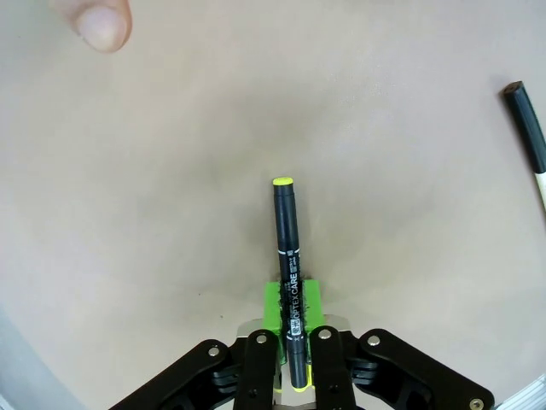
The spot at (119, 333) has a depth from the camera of 185 mm.
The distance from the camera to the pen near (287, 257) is 143 mm.
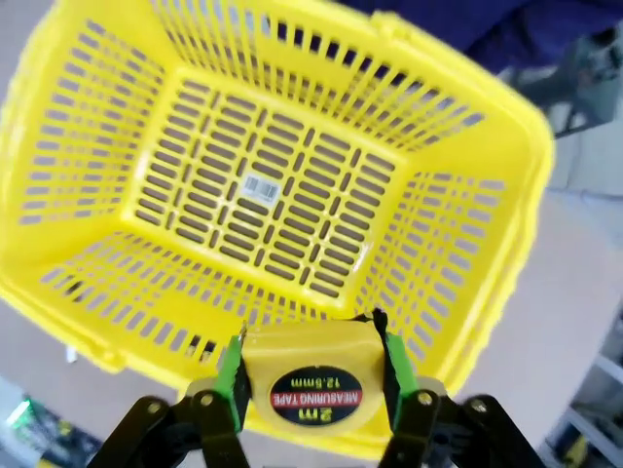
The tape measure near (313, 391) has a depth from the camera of 128 mm.
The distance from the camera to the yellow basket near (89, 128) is 266 mm.
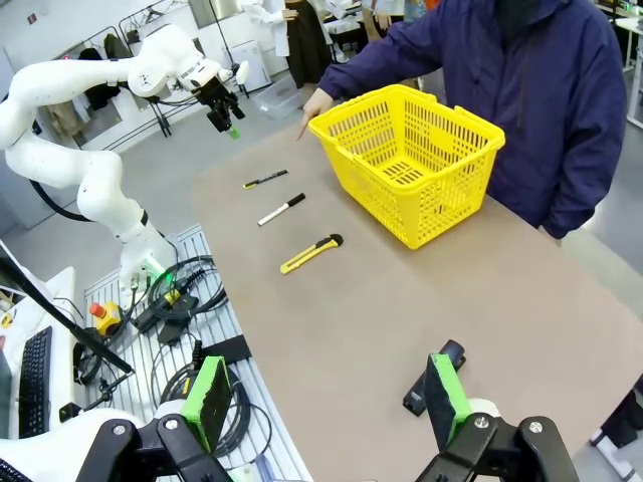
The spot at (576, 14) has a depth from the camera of 382 mm.
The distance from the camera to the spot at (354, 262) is 729 mm.
